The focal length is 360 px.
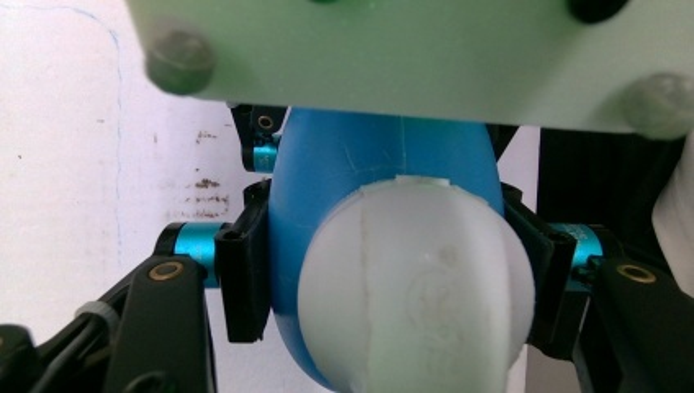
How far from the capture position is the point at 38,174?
0.812ft

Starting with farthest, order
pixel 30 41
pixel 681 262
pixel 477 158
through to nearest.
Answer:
pixel 681 262
pixel 30 41
pixel 477 158

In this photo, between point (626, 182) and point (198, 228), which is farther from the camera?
point (626, 182)

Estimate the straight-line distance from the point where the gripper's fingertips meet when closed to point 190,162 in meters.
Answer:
0.187

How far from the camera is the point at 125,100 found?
0.819 ft

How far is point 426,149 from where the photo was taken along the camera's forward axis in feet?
0.245

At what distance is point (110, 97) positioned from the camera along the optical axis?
24.9 cm

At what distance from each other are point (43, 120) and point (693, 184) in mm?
549

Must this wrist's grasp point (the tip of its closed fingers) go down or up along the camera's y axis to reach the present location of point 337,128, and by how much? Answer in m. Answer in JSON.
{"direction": "up", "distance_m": 0.021}

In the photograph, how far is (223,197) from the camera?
253 millimetres

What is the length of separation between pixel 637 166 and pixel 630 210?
4.6cm

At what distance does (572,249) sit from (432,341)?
0.044 m

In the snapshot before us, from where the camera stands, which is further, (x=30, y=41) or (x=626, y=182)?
(x=626, y=182)

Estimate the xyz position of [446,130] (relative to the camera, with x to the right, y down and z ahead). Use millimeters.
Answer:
(22, -14, 77)

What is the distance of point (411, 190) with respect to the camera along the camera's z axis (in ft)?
0.223

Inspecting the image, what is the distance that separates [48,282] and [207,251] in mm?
252

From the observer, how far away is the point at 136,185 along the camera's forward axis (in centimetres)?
25.0

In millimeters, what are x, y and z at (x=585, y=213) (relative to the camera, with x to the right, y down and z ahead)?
(264, 20, 387)

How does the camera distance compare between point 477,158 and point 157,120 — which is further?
point 157,120

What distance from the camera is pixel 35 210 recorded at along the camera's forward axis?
248 millimetres

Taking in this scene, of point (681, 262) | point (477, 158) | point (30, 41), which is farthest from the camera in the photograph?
point (681, 262)

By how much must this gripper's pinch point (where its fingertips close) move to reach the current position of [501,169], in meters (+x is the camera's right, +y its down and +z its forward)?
(0.105, -0.026, 0.149)

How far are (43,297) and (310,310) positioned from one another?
0.931 ft

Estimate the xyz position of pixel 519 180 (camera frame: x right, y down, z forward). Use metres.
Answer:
(0.129, -0.011, 0.262)

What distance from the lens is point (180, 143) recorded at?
0.251m

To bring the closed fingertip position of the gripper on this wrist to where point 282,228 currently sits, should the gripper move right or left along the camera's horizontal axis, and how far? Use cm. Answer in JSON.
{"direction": "left", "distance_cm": 2.5}
